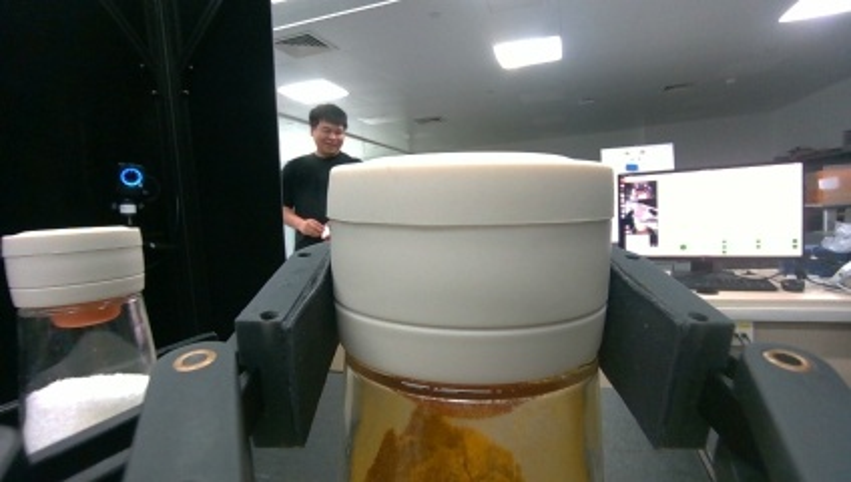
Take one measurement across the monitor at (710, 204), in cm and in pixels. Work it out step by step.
Actual size ≈ 31.4 cm
Edge pixels: (708, 170), (714, 260)
Size in the image = √((714 − 708)² + (260 − 170)²) = 90 px
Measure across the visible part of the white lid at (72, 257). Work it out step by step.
Actual size ≈ 3.4 cm
Edge pixels: (70, 229), (77, 301)
Size in the image = √((77 − 70)² + (301 − 229)²) = 72 px
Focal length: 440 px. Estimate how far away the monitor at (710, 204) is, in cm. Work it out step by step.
Depth = focal length × actual size / size in the image = 440 × 31.4 / 90 = 153.5 cm
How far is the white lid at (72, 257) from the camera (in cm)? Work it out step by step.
Depth = focal length × actual size / size in the image = 440 × 3.4 / 72 = 20.8 cm
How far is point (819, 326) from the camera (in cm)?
118.8
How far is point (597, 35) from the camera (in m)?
3.295
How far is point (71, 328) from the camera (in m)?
0.205
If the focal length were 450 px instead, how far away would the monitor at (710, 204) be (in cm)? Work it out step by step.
Depth = focal length × actual size / size in the image = 450 × 31.4 / 90 = 157.0 cm
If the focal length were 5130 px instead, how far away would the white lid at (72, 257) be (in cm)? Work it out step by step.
Depth = focal length × actual size / size in the image = 5130 × 3.4 / 72 = 242.2 cm
